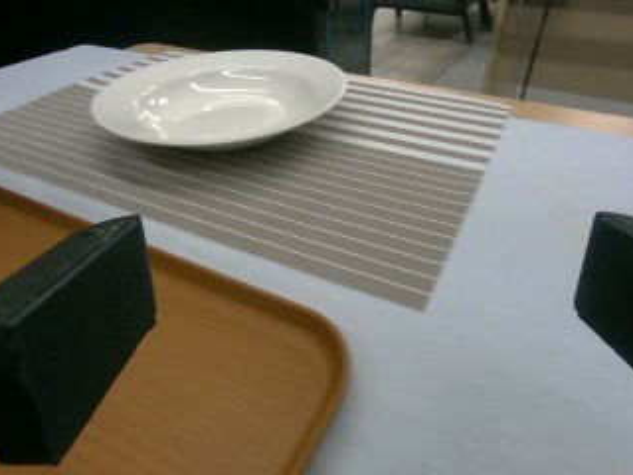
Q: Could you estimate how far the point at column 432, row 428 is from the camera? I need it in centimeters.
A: Approx. 16.9 cm
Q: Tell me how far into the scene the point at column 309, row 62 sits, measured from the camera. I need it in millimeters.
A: Approx. 419 mm
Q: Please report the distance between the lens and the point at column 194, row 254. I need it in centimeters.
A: Approx. 25.8 cm
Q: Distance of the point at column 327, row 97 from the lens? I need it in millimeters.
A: Approx. 354 mm
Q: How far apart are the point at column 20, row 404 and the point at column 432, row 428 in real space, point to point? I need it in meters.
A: Approx. 0.151 m
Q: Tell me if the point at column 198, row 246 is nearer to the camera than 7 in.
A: Nope
